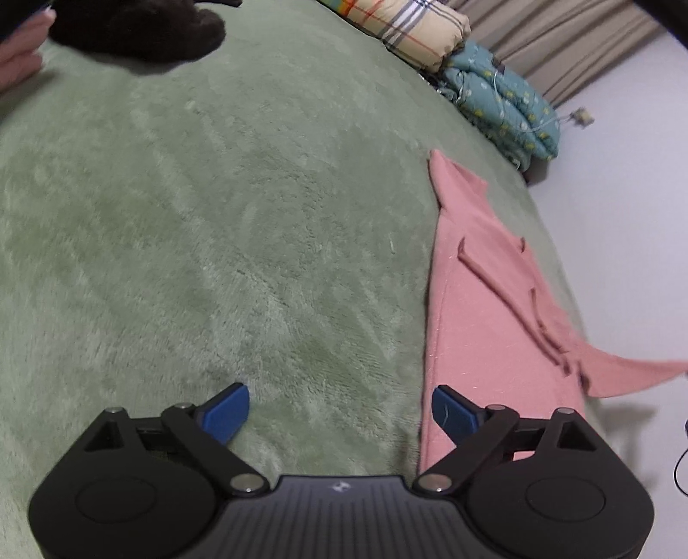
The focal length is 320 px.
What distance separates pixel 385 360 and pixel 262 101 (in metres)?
0.25

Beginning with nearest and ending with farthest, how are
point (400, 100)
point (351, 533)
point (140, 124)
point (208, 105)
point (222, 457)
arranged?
point (351, 533) → point (222, 457) → point (140, 124) → point (208, 105) → point (400, 100)

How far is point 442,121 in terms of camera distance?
26.01 inches

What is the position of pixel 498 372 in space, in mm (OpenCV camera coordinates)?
(153, 56, 277)

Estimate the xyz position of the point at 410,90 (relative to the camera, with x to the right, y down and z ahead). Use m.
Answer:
(0.172, -0.536, 0.621)

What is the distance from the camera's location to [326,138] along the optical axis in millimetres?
279

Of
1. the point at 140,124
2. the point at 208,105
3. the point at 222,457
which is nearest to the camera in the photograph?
the point at 222,457

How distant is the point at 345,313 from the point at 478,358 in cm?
14.1

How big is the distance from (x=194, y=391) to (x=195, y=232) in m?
0.08

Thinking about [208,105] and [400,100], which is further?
[400,100]

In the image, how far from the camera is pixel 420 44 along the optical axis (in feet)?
2.60

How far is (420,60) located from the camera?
853 millimetres

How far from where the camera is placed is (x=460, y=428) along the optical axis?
11.0 centimetres

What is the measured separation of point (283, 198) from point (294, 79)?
22.4 cm

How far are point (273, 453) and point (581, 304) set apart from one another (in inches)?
44.44

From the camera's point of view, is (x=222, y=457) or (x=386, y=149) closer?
(x=222, y=457)

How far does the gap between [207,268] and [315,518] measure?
13.4cm

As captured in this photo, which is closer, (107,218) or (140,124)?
(107,218)

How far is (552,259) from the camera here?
82.8 centimetres

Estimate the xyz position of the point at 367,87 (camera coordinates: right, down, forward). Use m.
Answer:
(0.049, -0.382, 0.443)

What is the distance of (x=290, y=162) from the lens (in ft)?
0.74

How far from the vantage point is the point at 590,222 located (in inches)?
35.95

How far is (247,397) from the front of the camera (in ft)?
0.43
